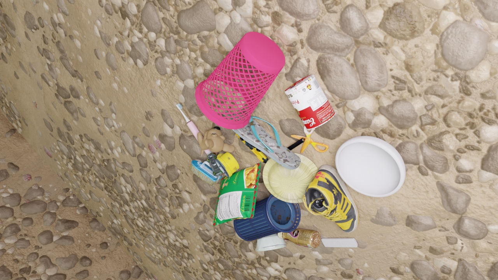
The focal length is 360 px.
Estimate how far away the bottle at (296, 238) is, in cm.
127.7
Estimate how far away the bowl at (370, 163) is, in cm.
92.0
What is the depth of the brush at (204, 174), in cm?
141.2
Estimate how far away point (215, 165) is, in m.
1.335
